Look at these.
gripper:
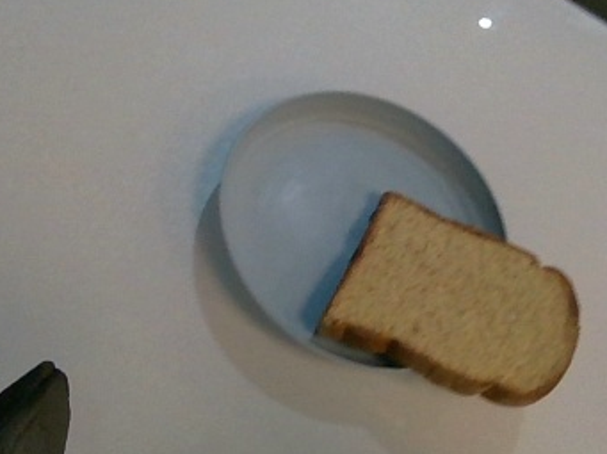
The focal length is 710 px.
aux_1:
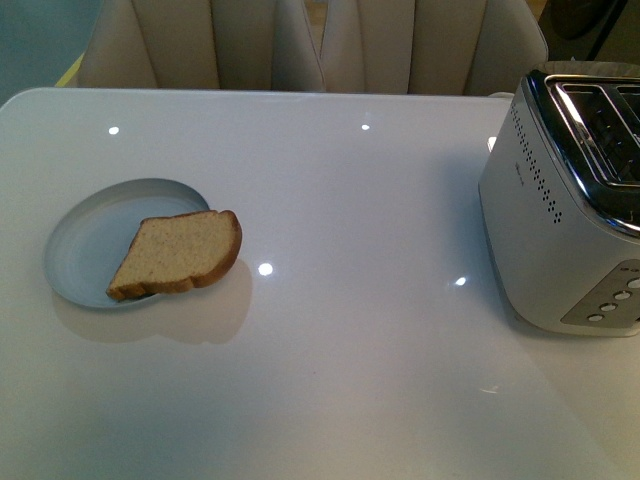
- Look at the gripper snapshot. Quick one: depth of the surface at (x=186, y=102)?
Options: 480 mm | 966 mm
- 480 mm
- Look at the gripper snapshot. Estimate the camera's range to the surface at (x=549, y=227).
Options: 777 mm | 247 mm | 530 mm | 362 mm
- 530 mm
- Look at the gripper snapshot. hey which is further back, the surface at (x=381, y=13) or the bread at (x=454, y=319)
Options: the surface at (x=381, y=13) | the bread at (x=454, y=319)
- the surface at (x=381, y=13)
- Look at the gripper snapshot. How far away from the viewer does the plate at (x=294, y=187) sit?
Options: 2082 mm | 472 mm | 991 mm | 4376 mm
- 472 mm
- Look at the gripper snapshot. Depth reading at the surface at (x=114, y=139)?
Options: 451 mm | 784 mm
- 451 mm
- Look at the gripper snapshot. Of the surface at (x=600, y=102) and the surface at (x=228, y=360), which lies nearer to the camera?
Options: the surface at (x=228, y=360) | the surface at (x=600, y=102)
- the surface at (x=228, y=360)
